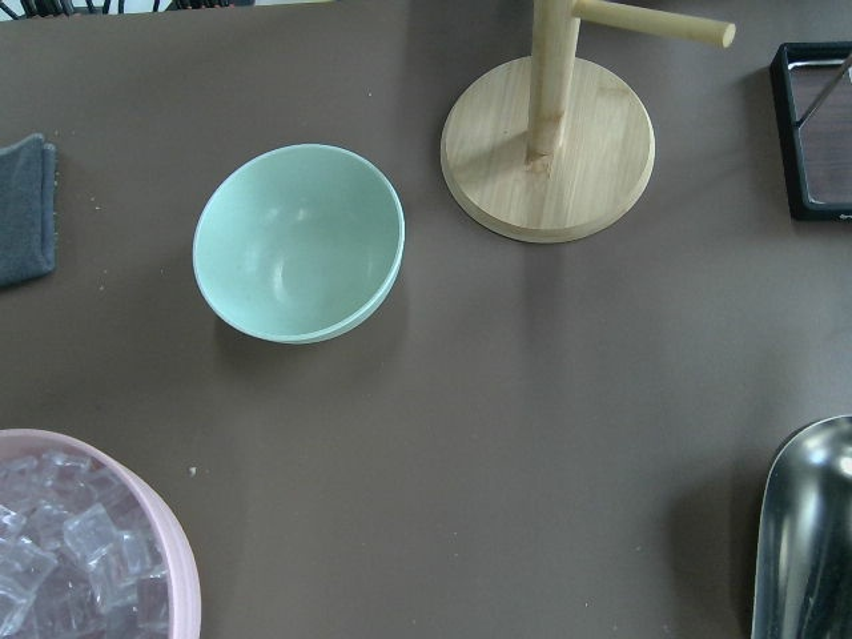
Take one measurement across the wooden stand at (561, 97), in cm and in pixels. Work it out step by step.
True span ≈ 12.8 cm
Opposite edges: (504, 64), (653, 151)
Span in the image = √((653 − 504)² + (151 − 64)²) = 173 px
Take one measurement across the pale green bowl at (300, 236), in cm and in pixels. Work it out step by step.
True span ≈ 13.3 cm
Opposite edges: (193, 243), (402, 243)
Span in the image = 402 − 193 = 209 px
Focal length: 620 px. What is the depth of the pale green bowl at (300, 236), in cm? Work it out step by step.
Distance = focal length × true span ÷ span in the image = 620 × 13.3 ÷ 209 = 39.5 cm
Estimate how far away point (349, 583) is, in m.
0.366
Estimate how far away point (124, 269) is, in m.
0.454
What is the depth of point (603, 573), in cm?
35.3
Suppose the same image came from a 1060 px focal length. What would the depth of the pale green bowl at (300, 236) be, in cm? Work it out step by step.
Distance = focal length × true span ÷ span in the image = 1060 × 13.3 ÷ 209 = 67.5 cm
